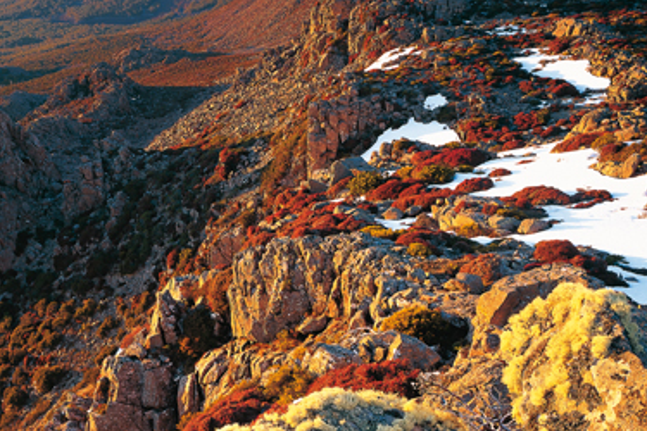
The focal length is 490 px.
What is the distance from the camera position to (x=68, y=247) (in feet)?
149

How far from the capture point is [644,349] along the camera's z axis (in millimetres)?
7988

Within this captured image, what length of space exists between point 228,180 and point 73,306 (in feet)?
59.7

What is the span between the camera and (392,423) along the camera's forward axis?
744 centimetres

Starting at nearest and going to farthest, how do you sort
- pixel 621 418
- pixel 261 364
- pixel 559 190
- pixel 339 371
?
pixel 621 418 < pixel 339 371 < pixel 261 364 < pixel 559 190

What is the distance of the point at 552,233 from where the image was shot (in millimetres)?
21457

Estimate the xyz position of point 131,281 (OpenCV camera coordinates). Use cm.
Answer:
(-1669, 571, 4168)

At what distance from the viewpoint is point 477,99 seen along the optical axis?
142 feet

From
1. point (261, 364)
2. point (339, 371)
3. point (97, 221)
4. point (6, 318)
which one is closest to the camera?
point (339, 371)

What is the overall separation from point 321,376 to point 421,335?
2.94 metres

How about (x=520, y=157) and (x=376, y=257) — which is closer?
(x=376, y=257)

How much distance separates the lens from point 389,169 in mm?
34527

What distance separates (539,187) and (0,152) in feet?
166

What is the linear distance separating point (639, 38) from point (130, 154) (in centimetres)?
5748

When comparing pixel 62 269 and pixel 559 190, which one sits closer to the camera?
pixel 559 190

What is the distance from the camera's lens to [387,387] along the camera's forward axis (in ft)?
36.7

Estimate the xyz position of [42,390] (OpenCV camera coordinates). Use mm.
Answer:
(-19310, 11946, 32906)

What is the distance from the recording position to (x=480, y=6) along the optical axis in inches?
2944

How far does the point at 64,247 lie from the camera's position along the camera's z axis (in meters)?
45.5

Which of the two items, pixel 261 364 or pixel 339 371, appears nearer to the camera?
pixel 339 371

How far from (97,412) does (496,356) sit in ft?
54.5

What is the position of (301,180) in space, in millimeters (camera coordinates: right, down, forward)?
(-2031, -3119, 41947)

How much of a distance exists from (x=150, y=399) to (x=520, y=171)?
76.1 feet
